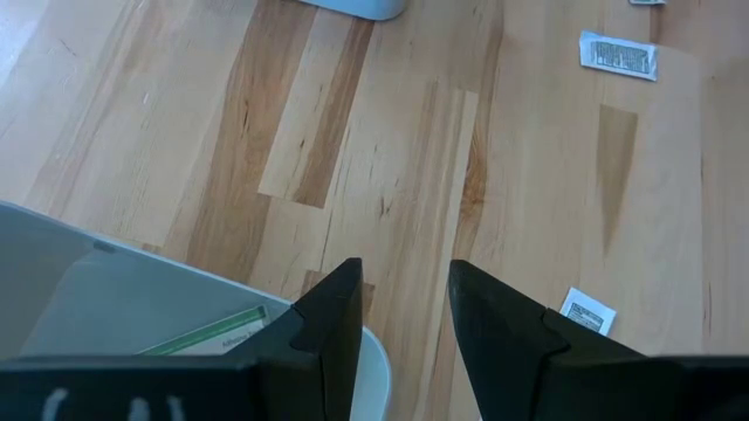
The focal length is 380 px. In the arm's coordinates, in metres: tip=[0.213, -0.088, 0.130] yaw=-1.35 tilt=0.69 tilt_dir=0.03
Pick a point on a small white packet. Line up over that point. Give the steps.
Small white packet: at (612, 54)
Going straight down, the gripper lands at: (361, 314)
Error right in the picture: about 0.196 m
Error up in the picture: about 0.202 m
Picture right, in the arm's axes = (cos(yaw), sin(yaw)) = (cos(-1.35), sin(-1.35)) = (0.219, -0.976)
Picture up, in the arm's axes = (-sin(yaw), cos(yaw)) = (0.976, 0.219)
Move = error right * picture right + error up * picture up = 0.196 * (0.219, -0.976) + 0.202 * (0.976, 0.219) = (0.240, -0.147) m
New position = tip + move = (0.213, -0.088) + (0.240, -0.147) = (0.453, -0.235) m
Distance to move = sqrt(0.240^2 + (-0.147)^2) = 0.281 m
Already lined up (within 0.02 m)? 0.281 >= 0.02, so no
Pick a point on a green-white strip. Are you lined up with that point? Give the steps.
Green-white strip: at (251, 315)
Going straight down, the gripper lands at: (361, 314)
Error right in the picture: about -0.065 m
Error up in the picture: about -0.002 m
Picture right, in the arm's axes = (cos(yaw), sin(yaw)) = (cos(-1.35), sin(-1.35)) = (0.219, -0.976)
Picture up, in the arm's axes = (-sin(yaw), cos(yaw)) = (0.976, 0.219)
Move = error right * picture right + error up * picture up = -0.065 * (0.219, -0.976) + (-0.002) * (0.976, 0.219) = (-0.016, 0.063) m
New position = tip + move = (0.213, -0.088) + (-0.016, 0.063) = (0.197, -0.025) m
Distance to move = sqrt((-0.016)^2 + 0.063^2) = 0.065 m
Lined up (within 0.02 m)? 0.065 >= 0.02, so no
